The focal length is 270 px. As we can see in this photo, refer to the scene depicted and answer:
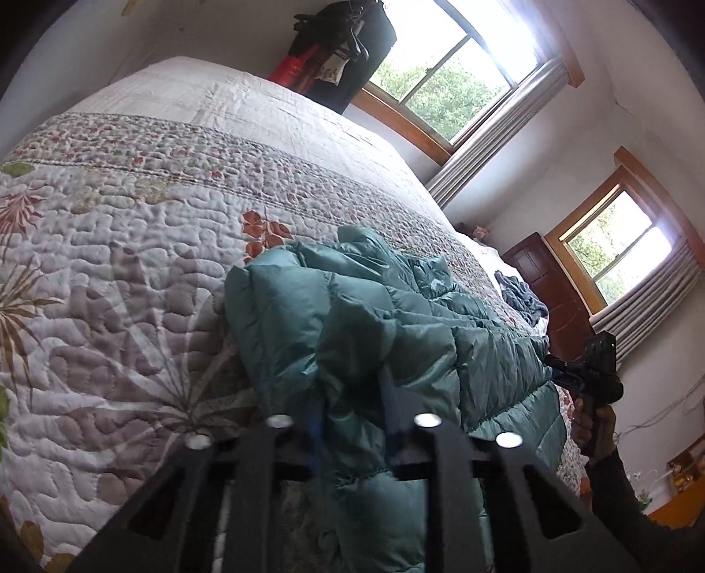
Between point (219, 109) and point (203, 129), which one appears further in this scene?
point (219, 109)

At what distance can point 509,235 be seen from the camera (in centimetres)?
265.2

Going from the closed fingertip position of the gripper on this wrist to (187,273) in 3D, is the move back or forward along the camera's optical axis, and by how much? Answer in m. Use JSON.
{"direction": "forward", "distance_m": 0.043}

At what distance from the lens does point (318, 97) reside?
1.227 metres

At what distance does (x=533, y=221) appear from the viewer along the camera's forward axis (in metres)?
2.426

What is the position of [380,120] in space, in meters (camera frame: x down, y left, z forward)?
(-1.304, -0.209, 1.661)

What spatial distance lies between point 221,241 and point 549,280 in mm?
2820

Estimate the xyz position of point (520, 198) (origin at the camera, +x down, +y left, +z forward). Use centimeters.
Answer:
(-117.4, -195.7, 255.5)

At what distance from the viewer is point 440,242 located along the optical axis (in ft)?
1.831

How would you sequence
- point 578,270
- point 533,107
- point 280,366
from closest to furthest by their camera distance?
point 280,366 < point 533,107 < point 578,270

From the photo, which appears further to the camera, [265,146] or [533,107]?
[533,107]

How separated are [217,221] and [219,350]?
12.8cm

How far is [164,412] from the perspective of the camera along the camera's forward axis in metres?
0.115

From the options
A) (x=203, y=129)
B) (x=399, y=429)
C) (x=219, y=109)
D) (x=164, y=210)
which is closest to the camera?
(x=399, y=429)

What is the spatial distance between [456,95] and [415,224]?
2.010 m

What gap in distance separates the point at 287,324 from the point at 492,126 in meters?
2.404

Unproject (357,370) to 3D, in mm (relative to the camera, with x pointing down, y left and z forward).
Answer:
(29, -2, 107)

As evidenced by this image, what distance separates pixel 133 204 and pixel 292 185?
0.710ft

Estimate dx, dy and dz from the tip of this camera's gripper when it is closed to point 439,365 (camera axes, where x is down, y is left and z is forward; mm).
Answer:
(3, -50, 15)

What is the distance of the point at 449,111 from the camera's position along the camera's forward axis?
1766mm

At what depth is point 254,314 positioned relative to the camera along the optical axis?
0.142 meters

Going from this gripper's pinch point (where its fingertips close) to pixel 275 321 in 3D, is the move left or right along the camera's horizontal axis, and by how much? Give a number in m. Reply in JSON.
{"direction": "left", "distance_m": 0.039}

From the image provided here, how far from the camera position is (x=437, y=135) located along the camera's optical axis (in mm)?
1921

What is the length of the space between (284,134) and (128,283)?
1.441 ft

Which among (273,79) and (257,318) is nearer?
(257,318)

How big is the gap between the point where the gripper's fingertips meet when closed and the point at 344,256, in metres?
0.128

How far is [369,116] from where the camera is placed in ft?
5.294
